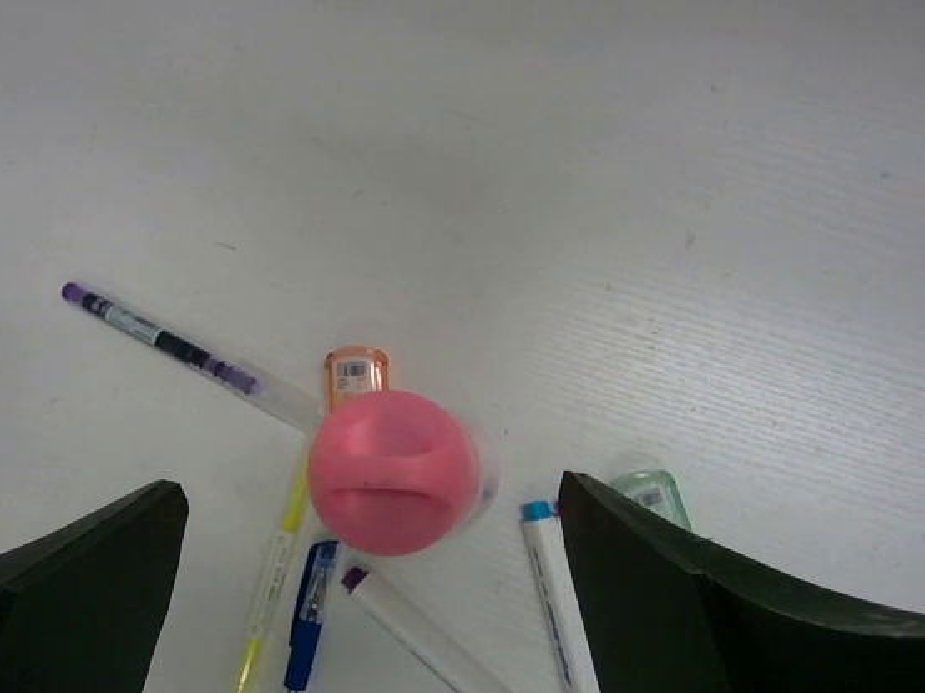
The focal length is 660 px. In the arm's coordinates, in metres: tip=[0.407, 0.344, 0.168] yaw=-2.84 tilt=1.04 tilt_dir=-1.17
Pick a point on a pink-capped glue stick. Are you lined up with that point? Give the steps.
Pink-capped glue stick: pixel (388, 471)
Where the gripper would land, going straight down: (376, 491)
Gap right in the picture ≈ 0.002 m
Gap up in the picture ≈ 0.004 m
Picture right, in the arm's axes = (cos(yaw), sin(yaw)) = (cos(-2.84), sin(-2.84)) = (-0.955, -0.297)
Picture up, in the arm's axes = (-sin(yaw), cos(yaw)) = (0.297, -0.955)
Move = gap right × picture right + gap up × picture up = 0.002 × (-0.955, -0.297) + 0.004 × (0.297, -0.955) = (-0.001, -0.004) m
New position = tip + move = (0.407, 0.344) + (-0.001, -0.004) = (0.406, 0.340) m
Length of the move = √((-0.001)² + (-0.004)²) = 0.004 m
Lined up (within 0.02 m)? 0.004 < 0.02, so yes
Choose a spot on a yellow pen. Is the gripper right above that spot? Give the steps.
Yellow pen: pixel (271, 610)
Where the gripper would land, going straight down: (376, 491)
Gap right in the picture ≈ -0.075 m
Gap up in the picture ≈ -0.047 m
Picture right, in the arm's axes = (cos(yaw), sin(yaw)) = (cos(-2.84), sin(-2.84)) = (-0.955, -0.297)
Picture up, in the arm's axes = (-sin(yaw), cos(yaw)) = (0.297, -0.955)
Move = gap right × picture right + gap up × picture up = -0.075 × (-0.955, -0.297) + (-0.047) × (0.297, -0.955) = (0.058, 0.067) m
New position = tip + move = (0.407, 0.344) + (0.058, 0.067) = (0.465, 0.411) m
Length of the move = √(0.058² + 0.067²) = 0.089 m
Lined up (within 0.02 m)? 0.089 ≥ 0.02, so no
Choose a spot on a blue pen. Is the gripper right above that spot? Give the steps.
Blue pen: pixel (299, 643)
Where the gripper would land, going straight down: (376, 491)
Gap right in the picture ≈ -0.061 m
Gap up in the picture ≈ -0.059 m
Picture right, in the arm's axes = (cos(yaw), sin(yaw)) = (cos(-2.84), sin(-2.84)) = (-0.955, -0.297)
Picture up, in the arm's axes = (-sin(yaw), cos(yaw)) = (0.297, -0.955)
Move = gap right × picture right + gap up × picture up = -0.061 × (-0.955, -0.297) + (-0.059) × (0.297, -0.955) = (0.041, 0.074) m
New position = tip + move = (0.407, 0.344) + (0.041, 0.074) = (0.448, 0.418) m
Length of the move = √(0.041² + 0.074²) = 0.085 m
Lined up (within 0.02 m)? 0.085 ≥ 0.02, so no
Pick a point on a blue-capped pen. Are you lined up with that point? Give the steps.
Blue-capped pen: pixel (566, 643)
Where the gripper would land, going straight down: (376, 491)
Gap right in the picture ≈ 0.048 m
Gap up in the picture ≈ -0.057 m
Picture right, in the arm's axes = (cos(yaw), sin(yaw)) = (cos(-2.84), sin(-2.84)) = (-0.955, -0.297)
Picture up, in the arm's axes = (-sin(yaw), cos(yaw)) = (0.297, -0.955)
Move = gap right × picture right + gap up × picture up = 0.048 × (-0.955, -0.297) + (-0.057) × (0.297, -0.955) = (-0.063, 0.040) m
New position = tip + move = (0.407, 0.344) + (-0.063, 0.040) = (0.344, 0.384) m
Length of the move = √((-0.063)² + 0.040²) = 0.075 m
Lined up (within 0.02 m)? 0.075 ≥ 0.02, so no
